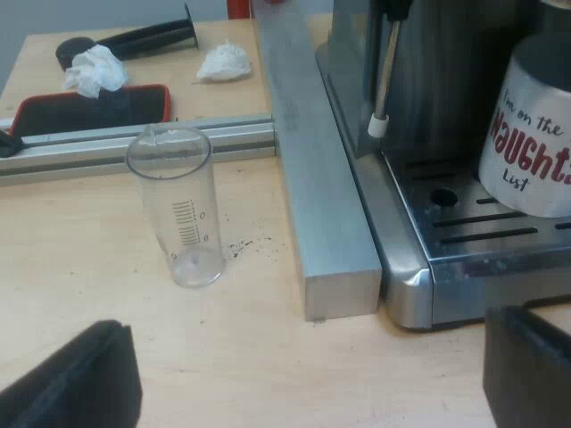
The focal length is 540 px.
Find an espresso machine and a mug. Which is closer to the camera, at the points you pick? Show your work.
Espresso machine: at (419, 107), depth ≈ 39.1 cm
Mug: at (531, 152), depth ≈ 33.4 cm
Comparison: 33.4 < 39.1
Closer to the camera: mug
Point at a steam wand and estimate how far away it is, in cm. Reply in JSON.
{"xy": [382, 80], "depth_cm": 36.5}
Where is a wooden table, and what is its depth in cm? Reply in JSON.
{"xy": [80, 267], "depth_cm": 41.2}
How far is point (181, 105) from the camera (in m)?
0.552
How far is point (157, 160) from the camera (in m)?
0.346
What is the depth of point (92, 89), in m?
0.529
